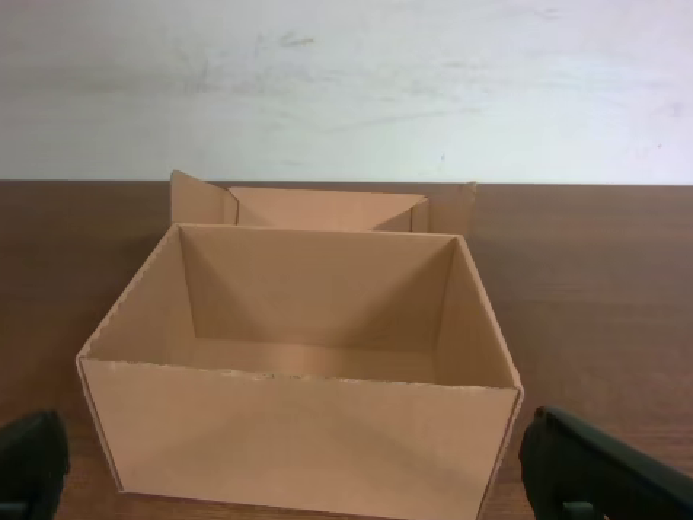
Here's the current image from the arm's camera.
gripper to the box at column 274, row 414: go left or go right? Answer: left
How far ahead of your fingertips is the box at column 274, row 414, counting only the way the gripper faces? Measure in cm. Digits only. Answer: 9.2
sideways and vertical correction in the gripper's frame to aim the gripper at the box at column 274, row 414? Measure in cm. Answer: 1.2 left and 8.4 down
